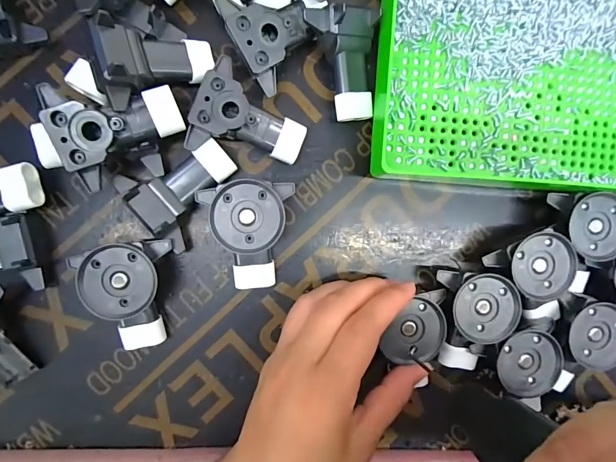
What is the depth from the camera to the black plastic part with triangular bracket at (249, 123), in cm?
21.7
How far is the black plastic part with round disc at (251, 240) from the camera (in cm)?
21.8
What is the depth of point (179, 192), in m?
0.20
